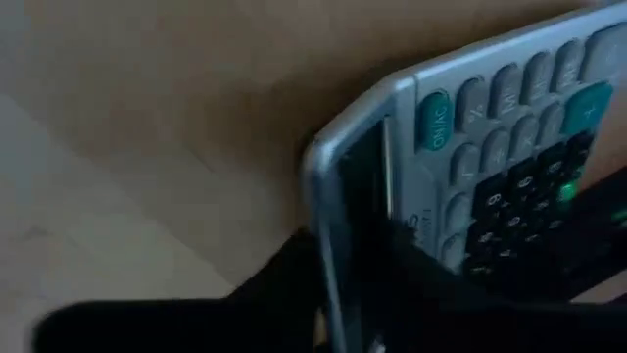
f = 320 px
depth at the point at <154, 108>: 9.3 cm
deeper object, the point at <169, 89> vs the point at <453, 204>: the point at <453, 204>
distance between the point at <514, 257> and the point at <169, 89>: 16.4 cm
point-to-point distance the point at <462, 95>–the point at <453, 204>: 4.2 cm
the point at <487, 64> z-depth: 9.6 cm
